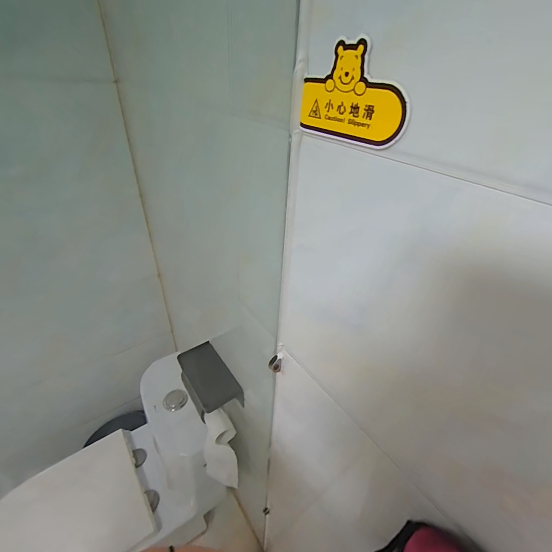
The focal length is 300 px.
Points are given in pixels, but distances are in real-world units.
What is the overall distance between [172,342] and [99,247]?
0.635m

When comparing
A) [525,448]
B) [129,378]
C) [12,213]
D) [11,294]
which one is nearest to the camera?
[525,448]

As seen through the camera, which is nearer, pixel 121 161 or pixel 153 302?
pixel 121 161

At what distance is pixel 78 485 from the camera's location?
96.4 cm

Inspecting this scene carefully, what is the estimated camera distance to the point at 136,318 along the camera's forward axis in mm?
1150

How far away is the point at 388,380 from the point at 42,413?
1.299m

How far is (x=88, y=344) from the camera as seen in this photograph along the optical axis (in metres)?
1.058

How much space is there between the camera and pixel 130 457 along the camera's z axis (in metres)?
1.032

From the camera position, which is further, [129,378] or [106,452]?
[129,378]

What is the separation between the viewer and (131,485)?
0.984 meters

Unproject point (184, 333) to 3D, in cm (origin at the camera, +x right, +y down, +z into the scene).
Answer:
(-41.5, 26.0, 134.8)

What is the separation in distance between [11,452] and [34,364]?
41.8cm

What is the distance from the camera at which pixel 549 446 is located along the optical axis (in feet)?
0.632

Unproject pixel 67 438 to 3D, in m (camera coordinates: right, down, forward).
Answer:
(-0.843, 0.658, 1.196)

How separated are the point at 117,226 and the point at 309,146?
0.753 metres

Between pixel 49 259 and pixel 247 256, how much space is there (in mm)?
821

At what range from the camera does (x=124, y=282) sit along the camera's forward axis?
1014 mm

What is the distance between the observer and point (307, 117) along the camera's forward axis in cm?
26.7

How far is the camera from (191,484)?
90.2 centimetres

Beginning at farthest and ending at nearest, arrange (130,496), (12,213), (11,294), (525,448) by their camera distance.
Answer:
(130,496) → (11,294) → (12,213) → (525,448)

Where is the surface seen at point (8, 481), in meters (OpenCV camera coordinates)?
(-0.999, 0.766, 1.104)

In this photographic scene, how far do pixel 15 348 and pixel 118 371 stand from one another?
43.0 centimetres
